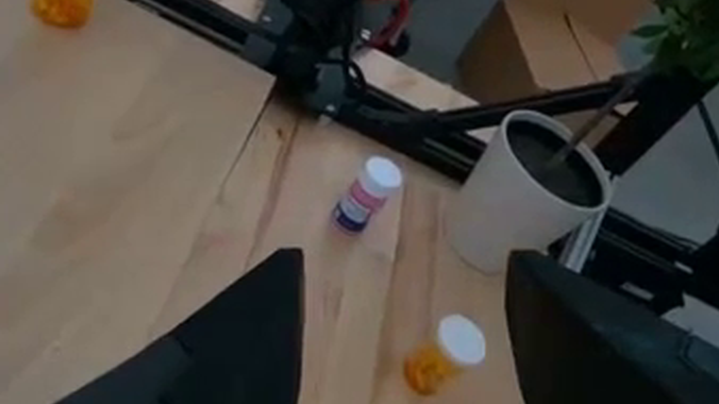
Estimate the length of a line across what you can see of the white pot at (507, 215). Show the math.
Physical size ≈ 11.4 cm
Opposite edges: (487, 148), (551, 241)
Size in the image = sqrt((551 - 487)^2 + (241 - 148)^2) = 113 px
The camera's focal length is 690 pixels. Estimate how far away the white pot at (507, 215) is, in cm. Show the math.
Distance from the camera = focal length * physical size / size in the image = 690 * 11.4 / 113 = 69.6 cm
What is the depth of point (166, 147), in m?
0.445
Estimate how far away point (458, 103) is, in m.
0.945
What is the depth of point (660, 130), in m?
0.729
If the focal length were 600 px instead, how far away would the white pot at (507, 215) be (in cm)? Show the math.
Distance from the camera = focal length * physical size / size in the image = 600 * 11.4 / 113 = 60.5 cm
